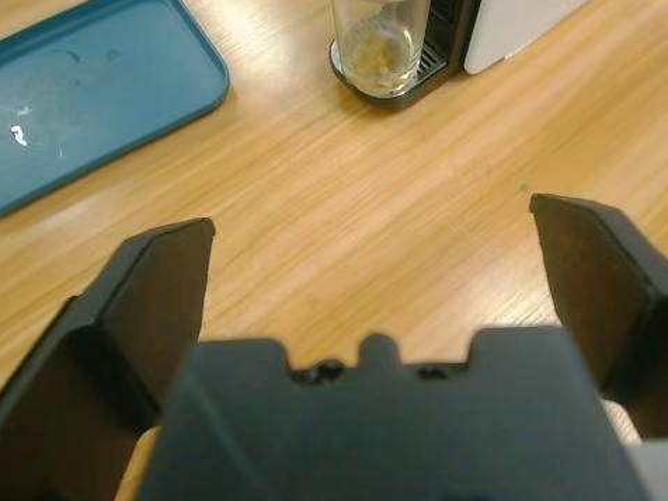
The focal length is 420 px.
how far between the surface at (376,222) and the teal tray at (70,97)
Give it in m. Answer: 0.284
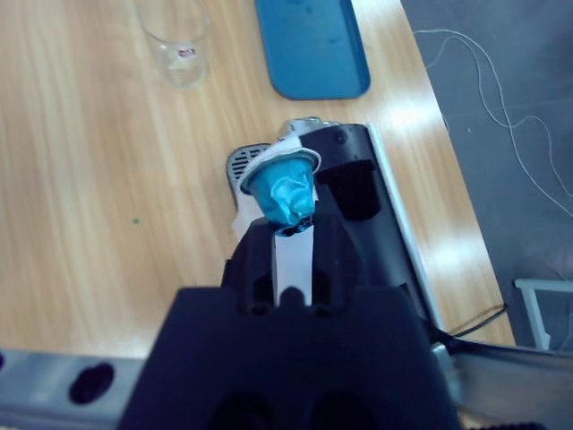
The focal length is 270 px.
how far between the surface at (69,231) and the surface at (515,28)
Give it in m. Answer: 2.819
